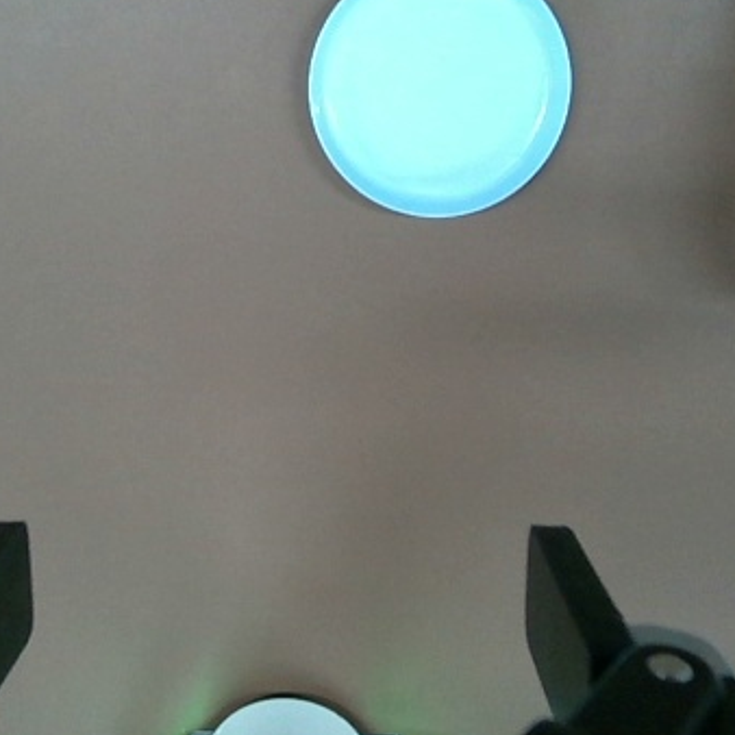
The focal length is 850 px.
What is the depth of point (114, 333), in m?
0.667
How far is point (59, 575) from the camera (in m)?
0.716
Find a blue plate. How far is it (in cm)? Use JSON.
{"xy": [442, 55], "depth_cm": 60.5}
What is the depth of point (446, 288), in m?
0.649
